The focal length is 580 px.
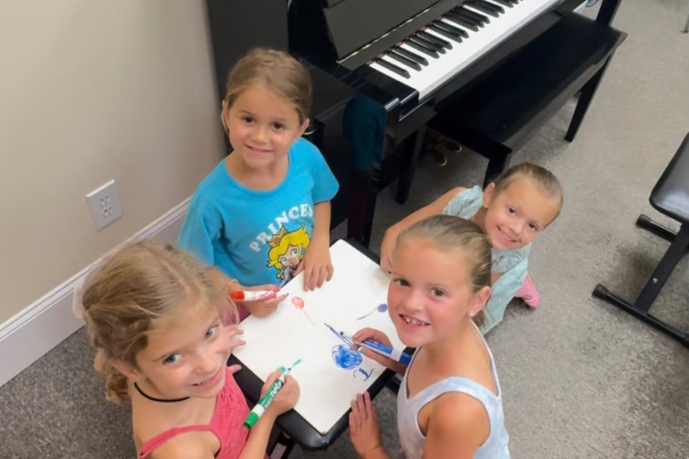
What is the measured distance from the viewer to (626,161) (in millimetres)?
2424

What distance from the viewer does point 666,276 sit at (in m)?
1.83

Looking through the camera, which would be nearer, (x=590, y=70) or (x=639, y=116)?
(x=590, y=70)

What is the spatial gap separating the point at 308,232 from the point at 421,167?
1031 mm

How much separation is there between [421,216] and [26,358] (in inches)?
45.9

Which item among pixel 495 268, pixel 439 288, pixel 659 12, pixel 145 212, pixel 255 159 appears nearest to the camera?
pixel 439 288

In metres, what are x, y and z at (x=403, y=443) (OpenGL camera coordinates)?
(0.11, -0.41, -1.12)

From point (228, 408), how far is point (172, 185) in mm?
927

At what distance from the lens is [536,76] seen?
192 cm

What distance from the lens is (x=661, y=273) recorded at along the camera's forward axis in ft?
6.00

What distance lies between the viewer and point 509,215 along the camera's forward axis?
1.29 metres

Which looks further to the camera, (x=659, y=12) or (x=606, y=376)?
(x=659, y=12)

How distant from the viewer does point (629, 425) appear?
1.65 meters

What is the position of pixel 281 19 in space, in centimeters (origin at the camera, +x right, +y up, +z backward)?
(-15, 49, -136)

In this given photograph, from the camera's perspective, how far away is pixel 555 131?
8.32 ft

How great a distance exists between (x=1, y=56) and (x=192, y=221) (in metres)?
0.51

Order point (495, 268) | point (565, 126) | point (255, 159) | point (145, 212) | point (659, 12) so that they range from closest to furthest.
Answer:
point (255, 159)
point (495, 268)
point (145, 212)
point (565, 126)
point (659, 12)

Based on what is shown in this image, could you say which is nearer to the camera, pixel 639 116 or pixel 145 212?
pixel 145 212

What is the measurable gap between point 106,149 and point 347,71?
0.65 meters

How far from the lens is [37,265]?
5.01ft

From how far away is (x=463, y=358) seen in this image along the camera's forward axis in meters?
0.98

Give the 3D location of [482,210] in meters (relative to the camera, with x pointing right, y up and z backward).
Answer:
(0.33, 0.04, -1.40)

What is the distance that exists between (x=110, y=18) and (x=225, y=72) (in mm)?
353
